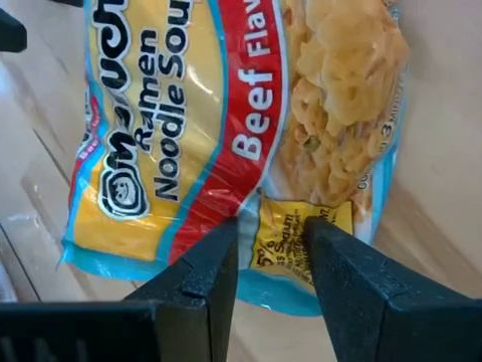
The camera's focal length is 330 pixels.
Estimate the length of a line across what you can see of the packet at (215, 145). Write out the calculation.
Real size: about 10.4 cm
Endpoints: (85, 134), (393, 162)
Apparent size = sqrt((393 - 85)^2 + (162 - 134)^2) = 309 px
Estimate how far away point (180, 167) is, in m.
0.104
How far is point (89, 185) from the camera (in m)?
0.114
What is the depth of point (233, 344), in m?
0.160
